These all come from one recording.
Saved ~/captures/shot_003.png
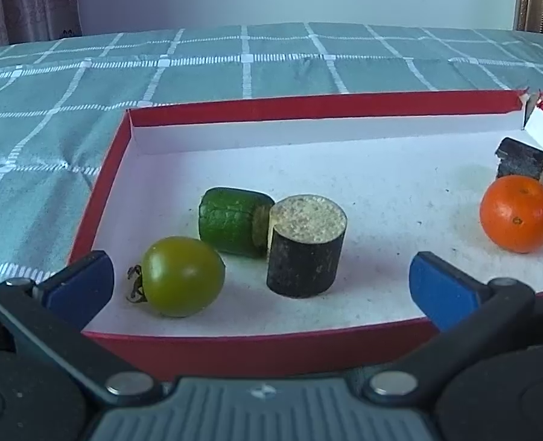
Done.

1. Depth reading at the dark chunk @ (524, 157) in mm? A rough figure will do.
240
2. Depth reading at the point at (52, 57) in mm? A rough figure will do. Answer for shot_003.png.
502
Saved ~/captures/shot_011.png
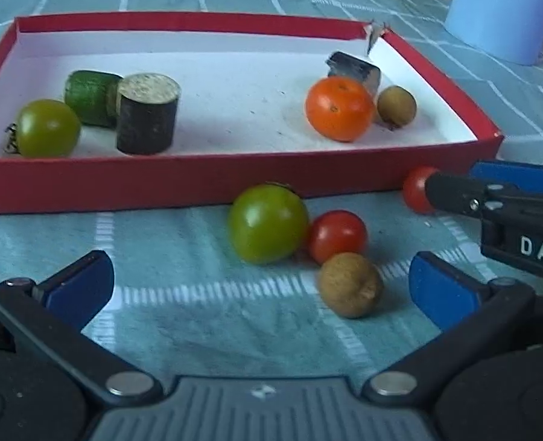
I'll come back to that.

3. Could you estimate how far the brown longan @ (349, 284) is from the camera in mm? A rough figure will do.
172
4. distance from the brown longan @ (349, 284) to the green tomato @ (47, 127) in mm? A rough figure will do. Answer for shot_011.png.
158
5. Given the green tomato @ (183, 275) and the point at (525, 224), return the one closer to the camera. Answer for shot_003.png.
green tomato @ (183, 275)
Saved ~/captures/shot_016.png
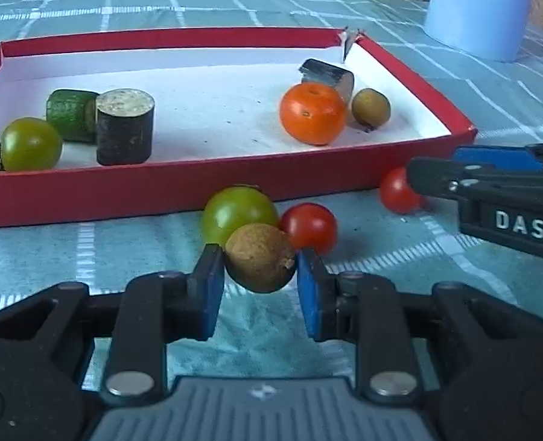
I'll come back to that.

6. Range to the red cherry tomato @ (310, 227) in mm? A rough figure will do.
198
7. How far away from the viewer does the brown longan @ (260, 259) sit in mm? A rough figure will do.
141
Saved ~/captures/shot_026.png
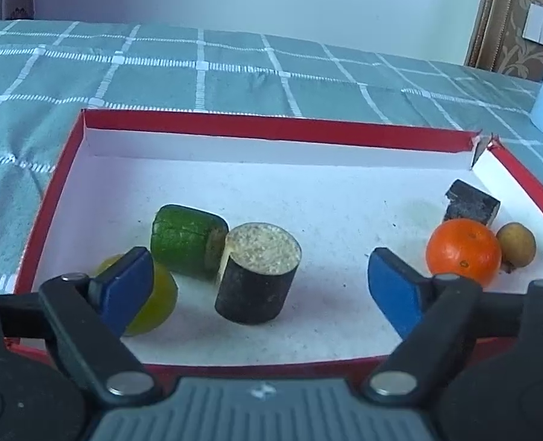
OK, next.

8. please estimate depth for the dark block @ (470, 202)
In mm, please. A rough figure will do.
263
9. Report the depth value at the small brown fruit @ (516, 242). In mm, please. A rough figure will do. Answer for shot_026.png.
254
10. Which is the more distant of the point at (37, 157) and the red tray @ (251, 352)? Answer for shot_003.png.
point at (37, 157)
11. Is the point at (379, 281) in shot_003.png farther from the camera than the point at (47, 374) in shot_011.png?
yep
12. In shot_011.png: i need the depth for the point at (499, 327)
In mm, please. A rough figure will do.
78
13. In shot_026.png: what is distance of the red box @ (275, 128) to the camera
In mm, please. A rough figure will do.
307
